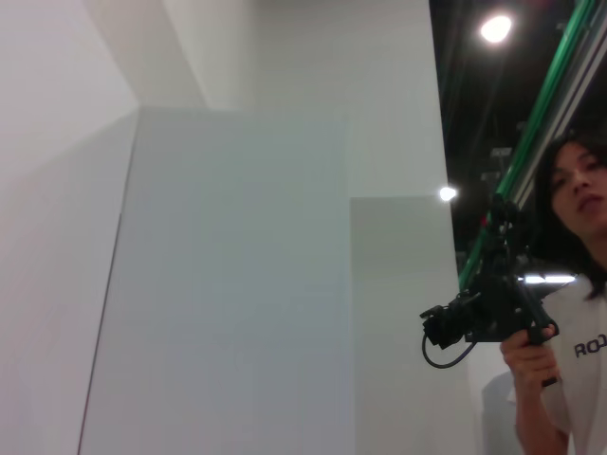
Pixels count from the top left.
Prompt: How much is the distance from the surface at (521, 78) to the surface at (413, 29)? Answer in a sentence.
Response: The estimated distance from the surface at (413, 29) to the surface at (521, 78) is 216.3 centimeters.

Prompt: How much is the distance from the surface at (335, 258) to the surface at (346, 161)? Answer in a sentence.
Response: The estimated distance from the surface at (346, 161) to the surface at (335, 258) is 19.4 centimeters.

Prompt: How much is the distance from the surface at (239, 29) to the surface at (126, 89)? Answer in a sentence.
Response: The estimated distance from the surface at (126, 89) to the surface at (239, 29) is 121.6 centimeters.

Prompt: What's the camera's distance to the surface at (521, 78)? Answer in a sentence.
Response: The estimated depth of the surface at (521, 78) from the camera is 430.6 centimeters.

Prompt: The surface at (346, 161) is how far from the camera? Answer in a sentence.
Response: The camera is separated from the surface at (346, 161) by 104.1 centimeters.

